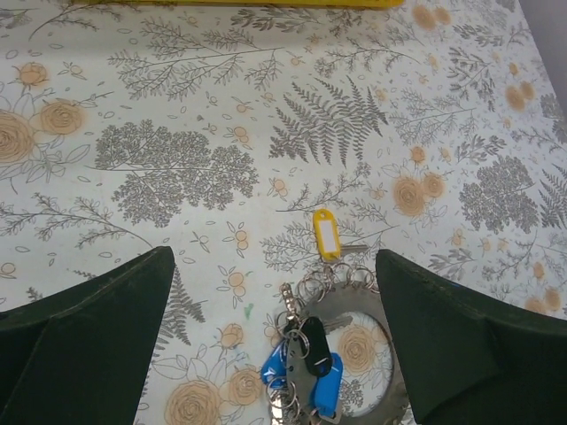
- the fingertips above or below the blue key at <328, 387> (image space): Above
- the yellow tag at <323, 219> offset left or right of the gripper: Right: 0.045m
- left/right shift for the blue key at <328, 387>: Right: 0.043m
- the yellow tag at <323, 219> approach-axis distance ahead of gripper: 0.125m
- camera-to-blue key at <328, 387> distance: 0.277m
